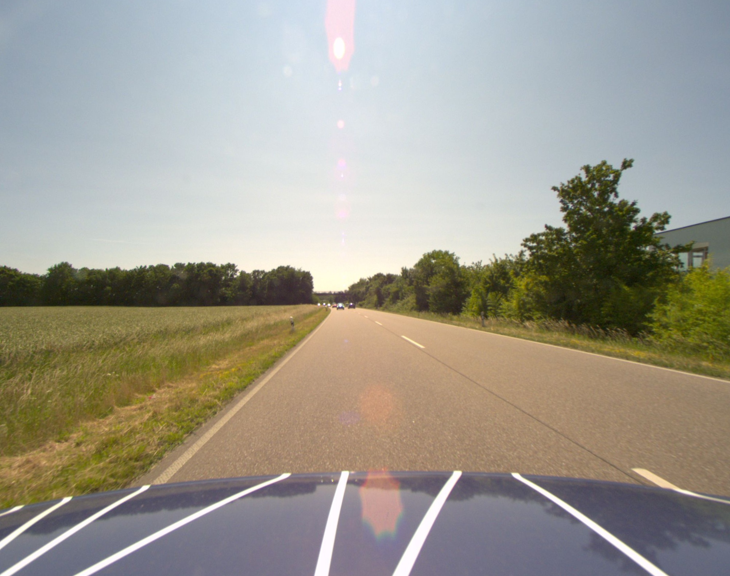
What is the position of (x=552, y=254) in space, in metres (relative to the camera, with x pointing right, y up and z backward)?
(9.37, 1.64, -17.55)

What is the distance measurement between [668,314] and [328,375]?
1299 centimetres

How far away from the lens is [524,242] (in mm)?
19446

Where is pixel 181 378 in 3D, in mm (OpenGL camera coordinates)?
(-4853, -2390, -8317)

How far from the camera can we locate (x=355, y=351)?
11.1 meters

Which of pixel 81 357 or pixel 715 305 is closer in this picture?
pixel 81 357

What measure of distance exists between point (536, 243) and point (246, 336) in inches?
641

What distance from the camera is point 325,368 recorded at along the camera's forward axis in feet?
27.1

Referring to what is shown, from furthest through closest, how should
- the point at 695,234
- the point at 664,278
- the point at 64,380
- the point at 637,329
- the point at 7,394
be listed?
the point at 695,234 → the point at 664,278 → the point at 637,329 → the point at 64,380 → the point at 7,394

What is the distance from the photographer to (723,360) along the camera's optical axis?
9.28 metres

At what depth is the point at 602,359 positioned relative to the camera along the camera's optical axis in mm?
8922

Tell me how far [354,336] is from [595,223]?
481 inches

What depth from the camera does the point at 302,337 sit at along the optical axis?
15.3 metres

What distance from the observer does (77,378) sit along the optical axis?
7.13 m

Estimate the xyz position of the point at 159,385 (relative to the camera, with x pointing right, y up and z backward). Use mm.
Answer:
(-4469, -2116, -6817)

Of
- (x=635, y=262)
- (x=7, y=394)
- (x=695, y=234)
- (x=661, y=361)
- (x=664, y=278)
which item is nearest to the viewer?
(x=7, y=394)

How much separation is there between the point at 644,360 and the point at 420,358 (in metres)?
5.43

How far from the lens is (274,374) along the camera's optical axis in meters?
7.68

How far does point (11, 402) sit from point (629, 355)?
14531mm

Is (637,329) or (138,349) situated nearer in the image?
(138,349)

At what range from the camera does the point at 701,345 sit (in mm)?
9597

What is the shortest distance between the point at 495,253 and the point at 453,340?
16396mm

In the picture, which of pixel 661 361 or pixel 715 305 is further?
pixel 715 305
